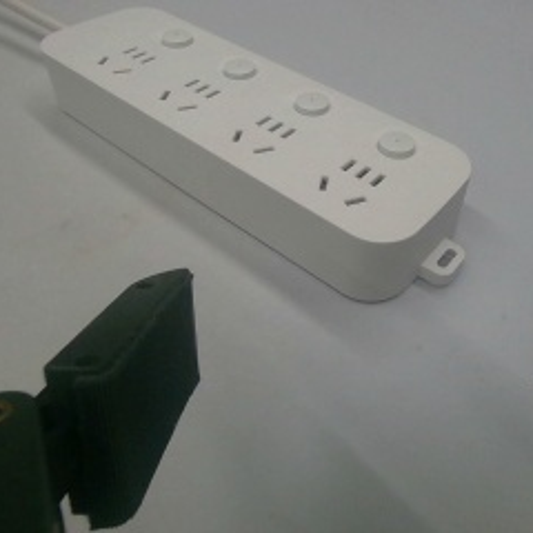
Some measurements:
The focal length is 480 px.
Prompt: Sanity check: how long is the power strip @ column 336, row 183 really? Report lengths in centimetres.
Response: 19.6 cm

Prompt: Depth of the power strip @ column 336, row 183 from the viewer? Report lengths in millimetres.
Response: 168 mm

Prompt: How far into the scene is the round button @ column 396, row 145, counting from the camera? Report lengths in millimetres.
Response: 182 mm

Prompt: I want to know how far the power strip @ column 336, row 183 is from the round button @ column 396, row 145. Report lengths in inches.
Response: 1.3 in

